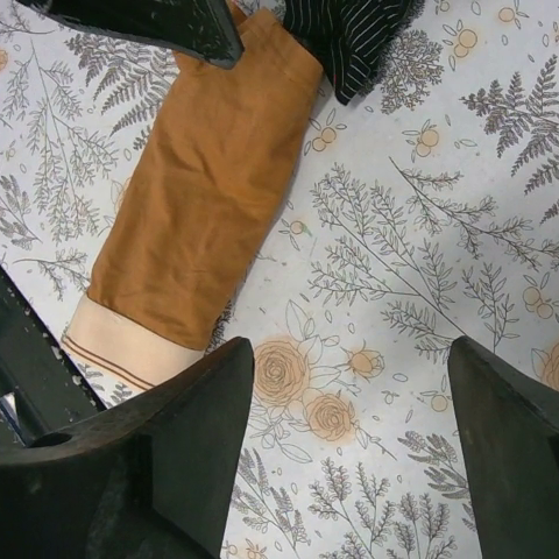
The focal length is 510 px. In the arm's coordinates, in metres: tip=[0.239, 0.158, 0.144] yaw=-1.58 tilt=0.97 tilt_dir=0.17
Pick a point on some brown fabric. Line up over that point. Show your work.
Brown fabric: at (205, 191)
Where the gripper would land: (417, 334)
Gap right in the picture ≈ -0.120 m
Gap up in the picture ≈ 0.084 m
Picture right, in the arm's axes = (cos(yaw), sin(yaw)) = (cos(-1.58), sin(-1.58)) = (-0.009, -1.000)
Picture up, in the arm's axes = (-sin(yaw), cos(yaw)) = (1.000, -0.009)
Move = gap right × picture right + gap up × picture up = -0.120 × (-0.009, -1.000) + 0.084 × (1.000, -0.009) = (0.085, 0.119) m
Goal = tip + move = (0.239, 0.158) + (0.085, 0.119) = (0.324, 0.277) m
Distance to move = √(0.085² + 0.119²) = 0.146 m
Lined up to begin with (within 0.02 m)? 0.146 ≥ 0.02, so no
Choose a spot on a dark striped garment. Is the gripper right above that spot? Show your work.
Dark striped garment: at (346, 28)
Where the gripper would land: (417, 334)
Gap right in the picture ≈ -0.034 m
Gap up in the picture ≈ 0.170 m
Picture right, in the arm's axes = (cos(yaw), sin(yaw)) = (cos(-1.58), sin(-1.58)) = (-0.009, -1.000)
Picture up, in the arm's axes = (-sin(yaw), cos(yaw)) = (1.000, -0.009)
Move = gap right × picture right + gap up × picture up = -0.034 × (-0.009, -1.000) + 0.170 × (1.000, -0.009) = (0.170, 0.032) m
Goal = tip + move = (0.239, 0.158) + (0.170, 0.032) = (0.409, 0.190) m
Distance to move = √(0.170² + 0.032²) = 0.173 m
Lined up (within 0.02 m)? 0.173 ≥ 0.02, so no
